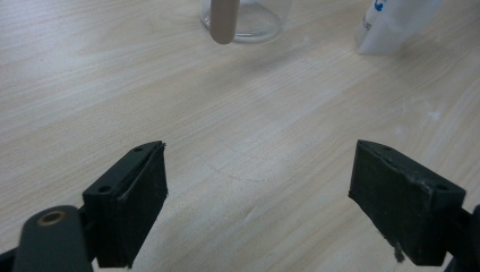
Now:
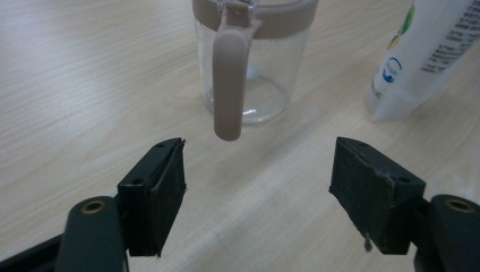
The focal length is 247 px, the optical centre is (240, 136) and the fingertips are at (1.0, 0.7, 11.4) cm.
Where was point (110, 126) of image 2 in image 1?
[105, 29]
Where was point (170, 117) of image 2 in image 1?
[167, 28]
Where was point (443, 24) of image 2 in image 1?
out of view
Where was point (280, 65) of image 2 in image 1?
out of view
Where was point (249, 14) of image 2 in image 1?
out of view
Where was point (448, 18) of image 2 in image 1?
out of view
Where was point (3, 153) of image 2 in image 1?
out of view
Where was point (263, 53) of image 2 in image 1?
out of view
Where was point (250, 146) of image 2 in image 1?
[242, 59]
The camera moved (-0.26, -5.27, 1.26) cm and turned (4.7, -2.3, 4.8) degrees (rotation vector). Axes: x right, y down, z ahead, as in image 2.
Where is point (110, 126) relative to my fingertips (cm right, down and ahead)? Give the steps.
Match in image 1: (105, 29)
Lens distortion: small
With the camera's turn undone = (105, 29) rotated by (-4.7, 2.3, -4.8) degrees = (114, 65)
Shift in y = 65 - 126 = -61 px
Pixels from centre = 65 - 136 = -71 px
Depth = (focal length * move down - pixels from centre * move ahead) / shift = (247 * (-5.27) - (-71) * 1.26) / (-61) = (-1301.69 - (-89.46)) / (-61) = -1212.23 / (-61) = 19.9 cm
Right of the camera = (x - centre x) * depth / focal length = (110 - 240) * 19.9 / 247 = -10.5 cm
Down from the camera = (y - centre y) * depth / focal length = (126 - 136) * 19.9 / 247 = -0.8 cm
Offset = (right, down, depth) - fingertips = (-10.5, -0.8, 19.9) - (1.0, 0.7, 11.4) = (-11.5, -1.5, 8.5) cm
If I closed now, would that point be between the fingertips? no
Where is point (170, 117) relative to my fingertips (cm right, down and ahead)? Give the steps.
Match in image 1: (167, 28)
Lens distortion: small
With the camera's turn undone = (167, 28) rotated by (-4.7, 2.3, -4.8) degrees = (172, 58)
Shift in y = 58 - 117 = -59 px
Pixels from centre = 58 - 136 = -78 px
Depth = (focal length * move down - pixels from centre * move ahead) / shift = (247 * (-5.27) - (-78) * 1.26) / (-59) = (-1301.69 - (-98.28)) / (-59) = -1203.41 / (-59) = 20.4 cm
Right of the camera = (x - centre x) * depth / focal length = (170 - 240) * 20.4 / 247 = -5.8 cm
Down from the camera = (y - centre y) * depth / focal length = (117 - 136) * 20.4 / 247 = -1.6 cm
Offset = (right, down, depth) - fingertips = (-5.8, -1.6, 20.4) - (1.0, 0.7, 11.4) = (-6.8, -2.3, 9.0) cm
If I closed now, would that point be between the fingertips? no
